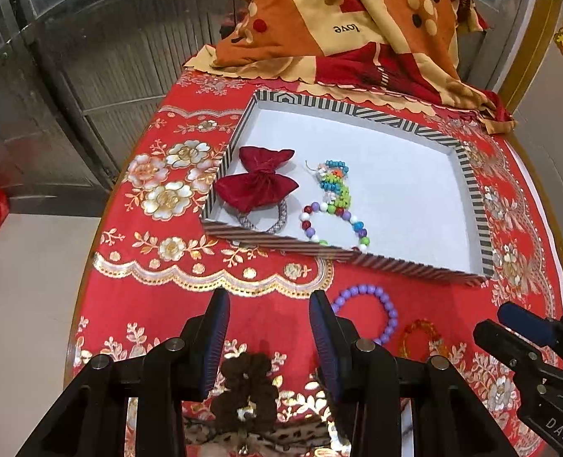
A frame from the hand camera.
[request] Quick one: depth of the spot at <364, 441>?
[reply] 0.042 meters
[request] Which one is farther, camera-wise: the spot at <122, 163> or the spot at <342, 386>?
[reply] the spot at <122, 163>
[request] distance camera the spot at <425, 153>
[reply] 0.344 meters
